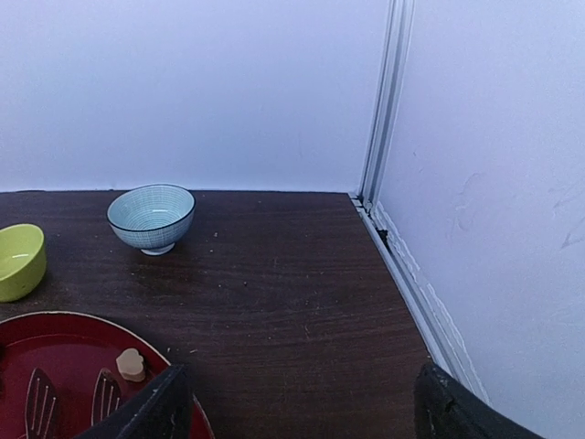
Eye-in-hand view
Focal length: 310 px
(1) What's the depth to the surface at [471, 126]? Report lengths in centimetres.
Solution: Around 30.5 centimetres
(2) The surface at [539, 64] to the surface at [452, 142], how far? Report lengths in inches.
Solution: Around 6.2 inches
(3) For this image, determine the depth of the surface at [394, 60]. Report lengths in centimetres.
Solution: Around 44.8 centimetres
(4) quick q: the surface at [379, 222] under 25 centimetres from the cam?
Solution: No
